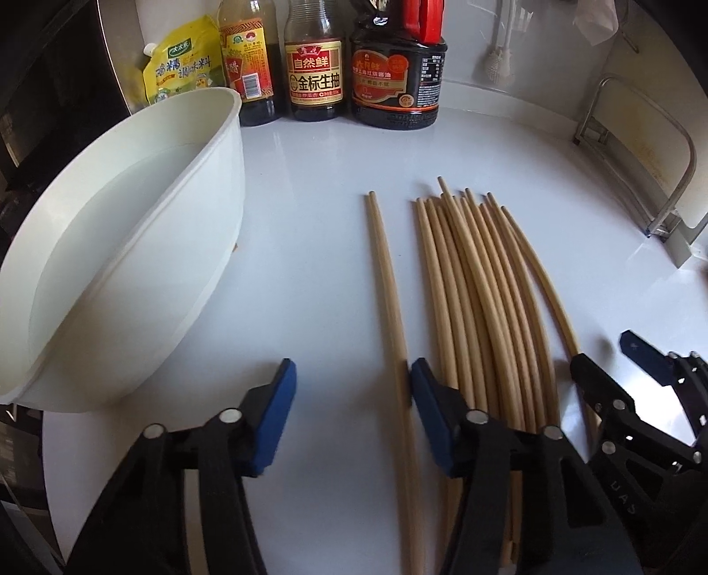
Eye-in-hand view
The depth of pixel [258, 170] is 0.211 m.
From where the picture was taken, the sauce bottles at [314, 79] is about 0.211 m away.
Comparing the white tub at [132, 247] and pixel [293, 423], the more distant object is pixel [293, 423].
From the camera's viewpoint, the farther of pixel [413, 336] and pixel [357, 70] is pixel [357, 70].
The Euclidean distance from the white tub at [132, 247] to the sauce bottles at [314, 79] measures 0.255 m.
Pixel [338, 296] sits 0.148 m from the camera.
